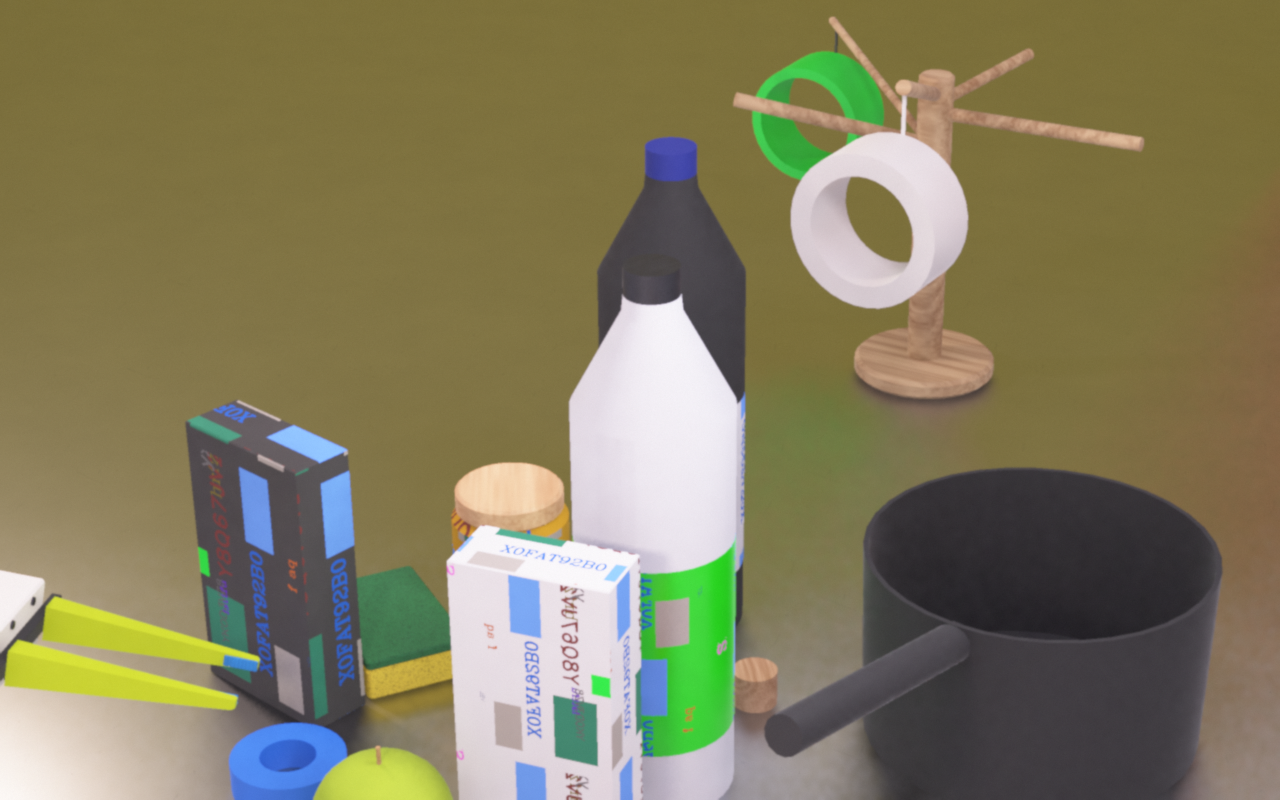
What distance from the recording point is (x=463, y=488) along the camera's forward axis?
57.92 inches

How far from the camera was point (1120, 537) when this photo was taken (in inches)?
56.92

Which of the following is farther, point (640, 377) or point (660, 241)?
point (660, 241)

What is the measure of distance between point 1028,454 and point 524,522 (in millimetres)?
440

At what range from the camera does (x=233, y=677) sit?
1.46 meters

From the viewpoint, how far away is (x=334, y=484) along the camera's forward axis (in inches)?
53.65

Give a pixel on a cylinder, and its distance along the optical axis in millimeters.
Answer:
(755, 685), 1417 millimeters

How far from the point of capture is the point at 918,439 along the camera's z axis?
174.2cm

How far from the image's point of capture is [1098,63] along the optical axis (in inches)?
98.70

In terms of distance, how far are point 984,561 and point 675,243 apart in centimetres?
28.0

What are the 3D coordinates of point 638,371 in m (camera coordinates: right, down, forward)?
(-0.001, -0.015, 1.233)

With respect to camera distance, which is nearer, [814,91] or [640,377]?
[640,377]

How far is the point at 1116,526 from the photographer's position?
1445 millimetres

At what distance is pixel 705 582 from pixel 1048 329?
0.71 meters

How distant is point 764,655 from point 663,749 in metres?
0.18

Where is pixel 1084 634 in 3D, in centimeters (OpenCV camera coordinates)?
(27.3, 14.4, 148.5)

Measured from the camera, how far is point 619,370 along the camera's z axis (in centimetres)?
123.8

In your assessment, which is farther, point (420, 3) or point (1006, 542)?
point (420, 3)
